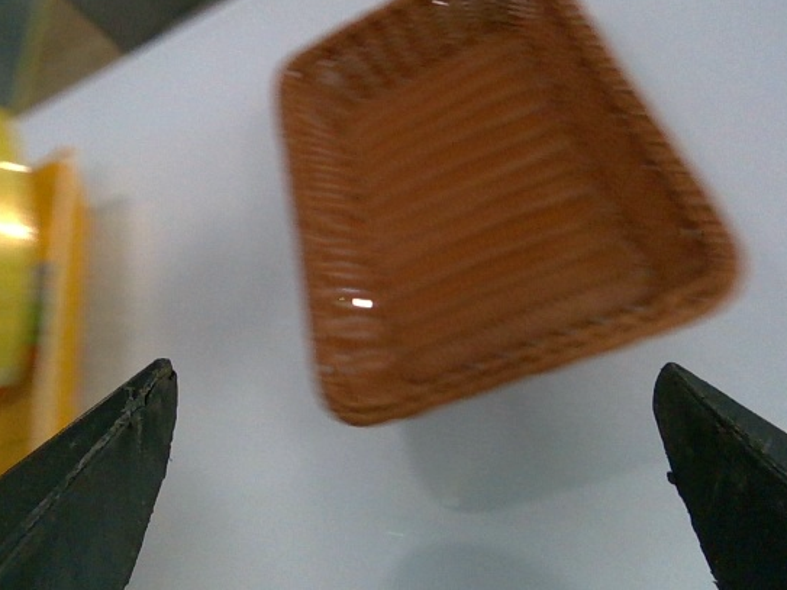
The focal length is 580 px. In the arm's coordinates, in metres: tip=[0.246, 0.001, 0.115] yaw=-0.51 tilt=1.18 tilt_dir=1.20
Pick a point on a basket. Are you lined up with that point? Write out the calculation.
Basket: pixel (484, 199)
Going straight down, the gripper lands at: (534, 574)
Gap right in the picture: about 0.003 m
Gap up in the picture: about 0.237 m
Picture right, in the arm's axes = (cos(yaw), sin(yaw)) = (cos(-0.51), sin(-0.51)) = (0.873, -0.488)
Picture up, in the arm's axes = (-sin(yaw), cos(yaw)) = (0.488, 0.873)
Move = gap right * picture right + gap up * picture up = 0.003 * (0.873, -0.488) + 0.237 * (0.488, 0.873) = (0.118, 0.205) m
New position = tip + move = (0.246, 0.001) + (0.118, 0.205) = (0.364, 0.206) m
Distance to move = sqrt(0.118^2 + 0.205^2) = 0.237 m
Lined up (within 0.02 m)? 0.237 >= 0.02, so no
